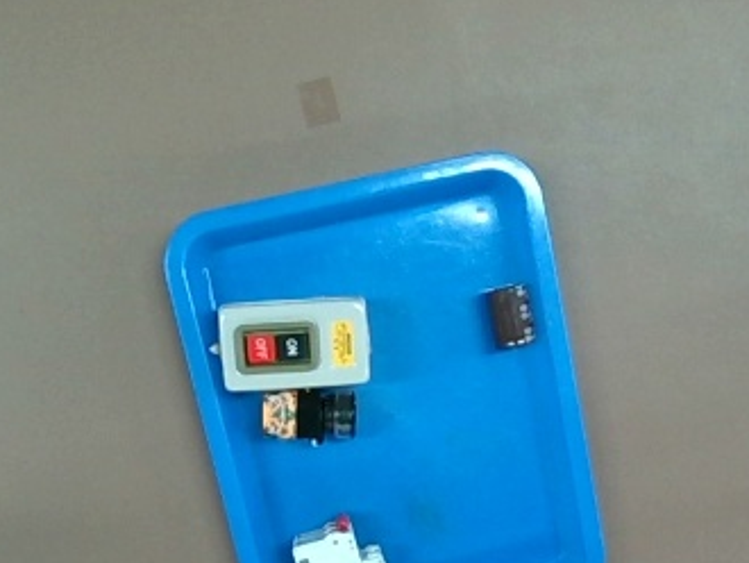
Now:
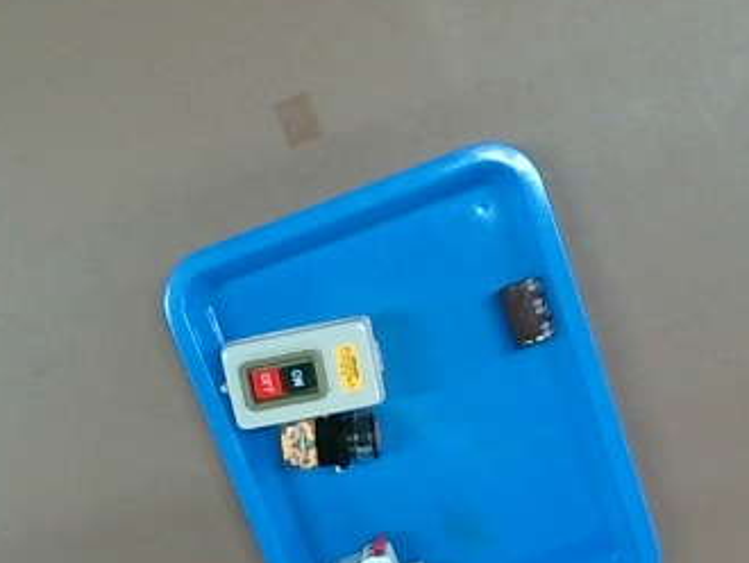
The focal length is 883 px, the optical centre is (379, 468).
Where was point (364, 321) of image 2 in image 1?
[361, 301]
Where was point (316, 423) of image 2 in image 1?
[299, 395]
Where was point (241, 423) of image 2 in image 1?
[229, 385]
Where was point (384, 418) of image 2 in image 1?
[362, 401]
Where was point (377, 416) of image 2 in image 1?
[357, 397]
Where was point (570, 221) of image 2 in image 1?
[559, 238]
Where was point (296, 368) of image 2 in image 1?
[291, 337]
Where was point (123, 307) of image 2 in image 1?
[118, 257]
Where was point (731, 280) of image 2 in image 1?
[694, 314]
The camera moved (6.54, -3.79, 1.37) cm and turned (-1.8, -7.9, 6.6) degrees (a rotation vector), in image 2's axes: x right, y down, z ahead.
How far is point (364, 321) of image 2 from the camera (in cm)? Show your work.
In image 1: (361, 301)
Lens distortion: small
Without the rotation = (361, 301) rotated by (1.8, 7.9, -6.6) degrees = (462, 267)
Shift in x = 462 − 364 = 98 px
Pixels from centre = 462 − 379 = 83 px
Depth = (focal length × move right − pixels from centre × move ahead) ÷ shift = (883 × 6.54 − 83 × 1.37) ÷ 98 = (5774.82 − 113.71) ÷ 98 = 5661.11 ÷ 98 = 57.8 cm
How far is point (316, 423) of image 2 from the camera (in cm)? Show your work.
In image 1: (299, 395)
Lens distortion: small
Without the rotation = (299, 395) rotated by (1.8, 7.9, -6.6) degrees = (411, 370)
Shift in x = 411 − 316 = 95 px
Pixels from centre = 411 − 379 = 32 px
Depth = (focal length × move right − pixels from centre × move ahead) ÷ shift = (883 × 6.54 − 32 × 1.37) ÷ 95 = (5774.82 − 43.84) ÷ 95 = 5730.98 ÷ 95 = 60.3 cm
